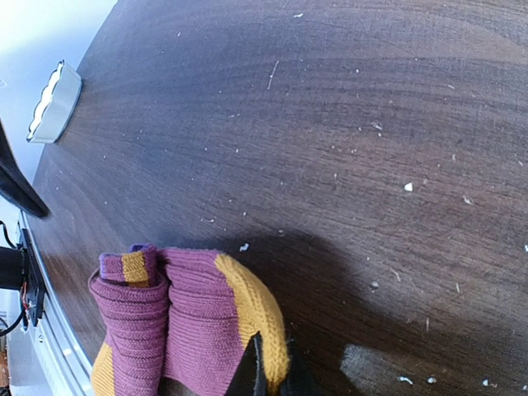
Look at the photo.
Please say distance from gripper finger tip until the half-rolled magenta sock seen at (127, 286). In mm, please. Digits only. 69
